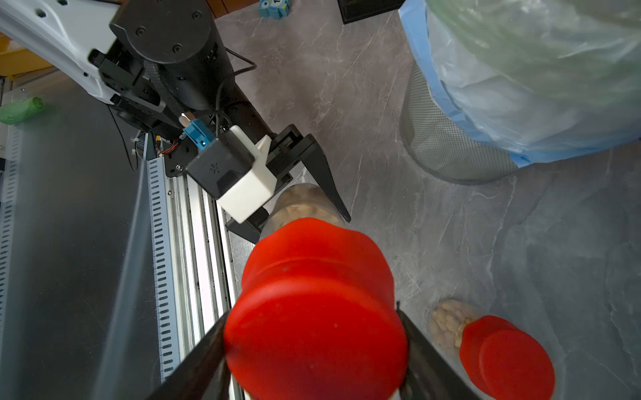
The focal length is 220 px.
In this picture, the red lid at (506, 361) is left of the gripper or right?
Should be right.

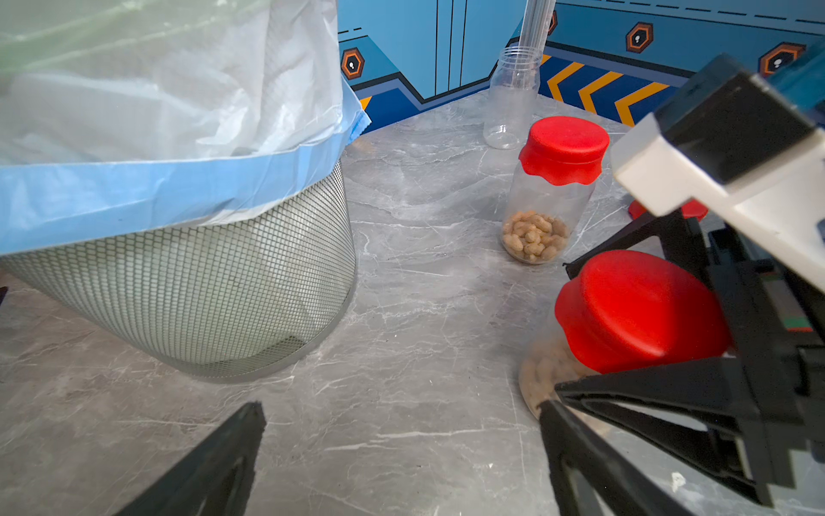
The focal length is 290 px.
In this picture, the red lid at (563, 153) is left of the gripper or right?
Should be right.

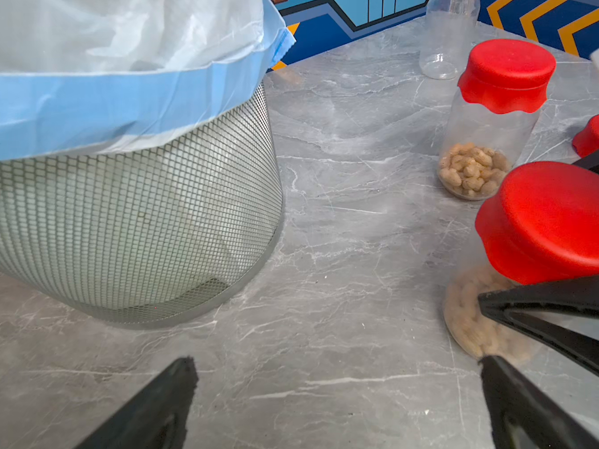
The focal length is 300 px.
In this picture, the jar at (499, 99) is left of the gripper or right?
Should be right.

